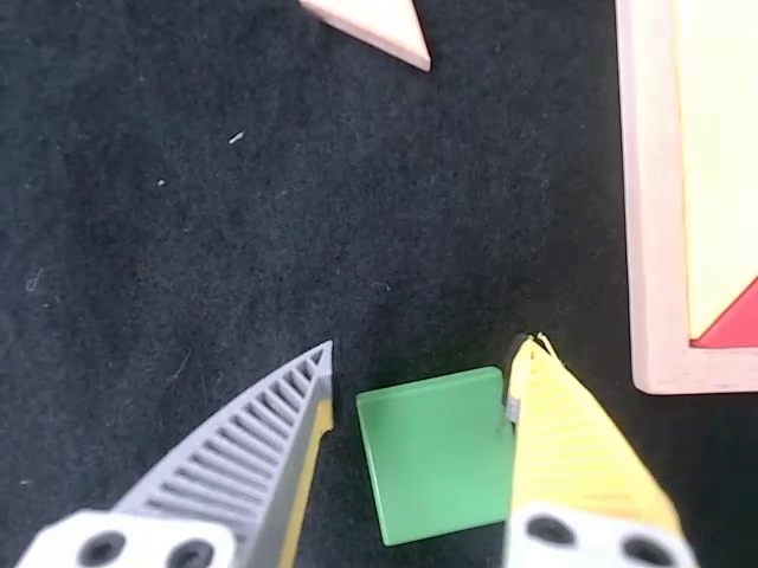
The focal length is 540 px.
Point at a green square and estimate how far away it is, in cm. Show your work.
Position in the image: (432, 451)
Opposite edges: (427, 379), (457, 530)
Size in the image = √((457 − 427)² + (530 − 379)²) = 154 px
Actual size ≈ 3.5 cm
Depth = focal length × actual size / size in the image = 540 × 3.5 / 154 = 12.3 cm
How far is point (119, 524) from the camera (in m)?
0.07
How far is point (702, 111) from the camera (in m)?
0.13
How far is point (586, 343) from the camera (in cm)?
13.2
